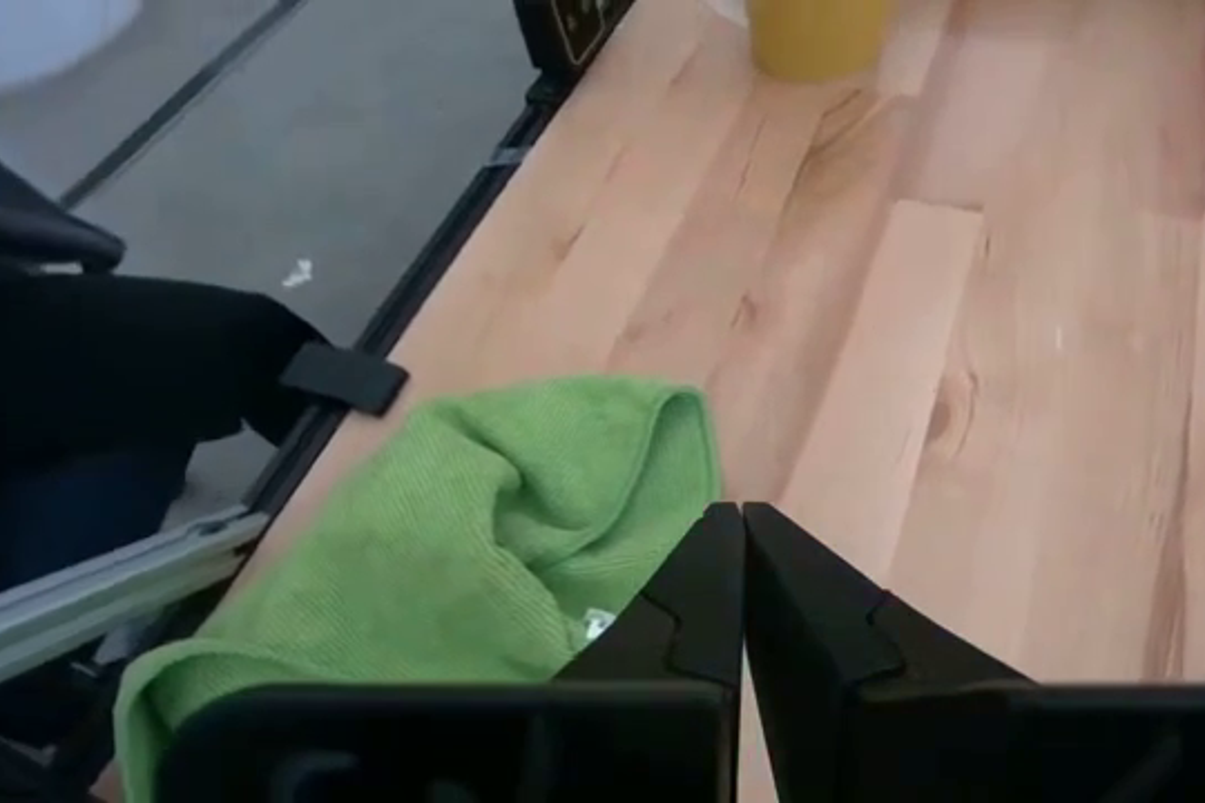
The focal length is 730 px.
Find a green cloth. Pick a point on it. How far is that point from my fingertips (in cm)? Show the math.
Where the fingertips would meet: at (748, 532), depth ≈ 10.9 cm
Green cloth: at (503, 525), depth ≈ 25.8 cm
Ahead = object depth − fingertip depth = 25.8 − 10.9 = 14.9 cm
Right of the fingertips ≈ -7.3 cm
Down from the fingertips ≈ 2.3 cm
Straight-line distance = √(ahead² + right² + down²) = √(14.9² + (-7.3)² + 2.3²) = 16.8 cm
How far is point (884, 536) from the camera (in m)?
0.268
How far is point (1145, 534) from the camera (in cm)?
25.7
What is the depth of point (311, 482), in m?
0.311
